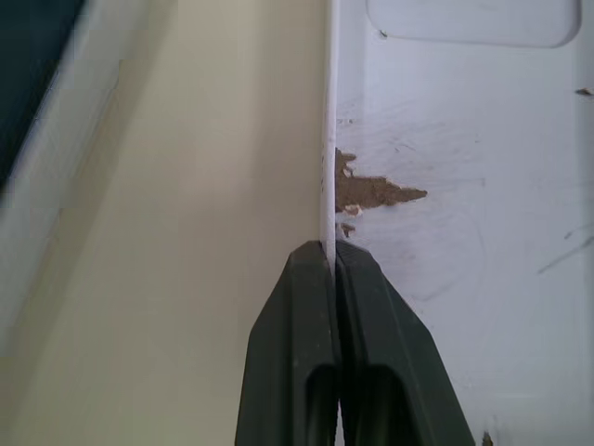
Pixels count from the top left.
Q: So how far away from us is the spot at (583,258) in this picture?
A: 11.1 centimetres from the camera.
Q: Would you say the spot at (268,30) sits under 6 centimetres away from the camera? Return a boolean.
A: False
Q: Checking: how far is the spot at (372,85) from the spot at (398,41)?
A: I'd say 1.8 centimetres.
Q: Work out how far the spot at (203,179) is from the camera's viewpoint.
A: About 11.5 centimetres from the camera.
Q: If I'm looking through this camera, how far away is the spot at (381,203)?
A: Close to 11.2 centimetres.
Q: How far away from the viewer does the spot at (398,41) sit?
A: Approximately 11.6 centimetres.
